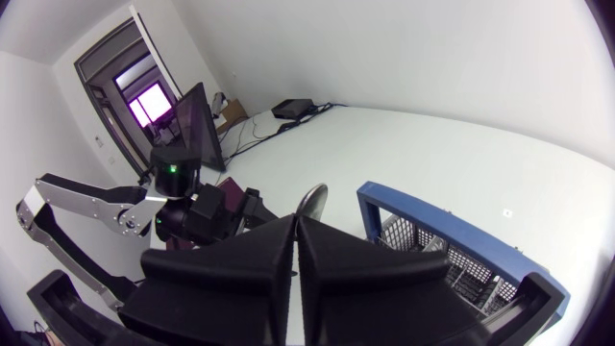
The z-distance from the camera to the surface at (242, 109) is 2161 mm.
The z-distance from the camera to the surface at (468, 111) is 460 mm.
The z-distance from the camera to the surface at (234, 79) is 1815 mm.
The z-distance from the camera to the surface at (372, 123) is 687 mm.
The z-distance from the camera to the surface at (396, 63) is 572 mm.
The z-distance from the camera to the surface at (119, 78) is 2990 mm.
